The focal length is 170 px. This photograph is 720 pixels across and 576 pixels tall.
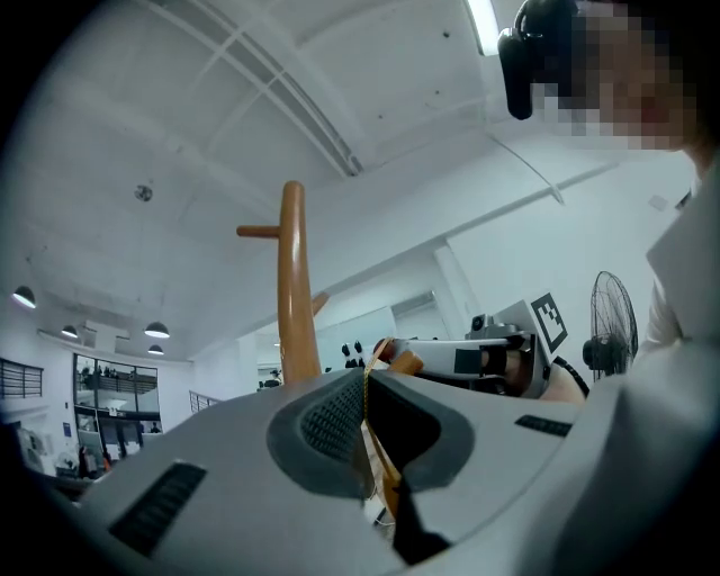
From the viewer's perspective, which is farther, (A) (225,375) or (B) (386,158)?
(A) (225,375)

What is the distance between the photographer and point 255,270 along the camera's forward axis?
7.918ft

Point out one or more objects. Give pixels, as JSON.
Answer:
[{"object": "fan", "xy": [613, 326]}]

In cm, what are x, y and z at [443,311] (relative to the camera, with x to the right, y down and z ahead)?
(149.7, 46.4, 291.4)

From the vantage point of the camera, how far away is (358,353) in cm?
345.2

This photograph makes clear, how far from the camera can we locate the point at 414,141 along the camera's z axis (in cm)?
150.4

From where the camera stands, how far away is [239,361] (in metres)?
2.575

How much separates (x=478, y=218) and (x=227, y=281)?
412.8 cm

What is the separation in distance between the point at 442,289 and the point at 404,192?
7.032ft

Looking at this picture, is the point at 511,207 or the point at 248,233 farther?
the point at 511,207

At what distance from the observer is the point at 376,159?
1.679 m

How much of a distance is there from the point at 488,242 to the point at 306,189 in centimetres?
220.6

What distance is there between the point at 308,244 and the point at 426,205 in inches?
52.70

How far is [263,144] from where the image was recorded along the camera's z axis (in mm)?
1395

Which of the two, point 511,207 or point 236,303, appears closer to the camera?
point 511,207

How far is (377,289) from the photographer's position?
11.768 ft

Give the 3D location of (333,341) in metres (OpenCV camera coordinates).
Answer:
(-0.658, 1.298, 3.811)

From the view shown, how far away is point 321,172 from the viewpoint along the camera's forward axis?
6.206 feet
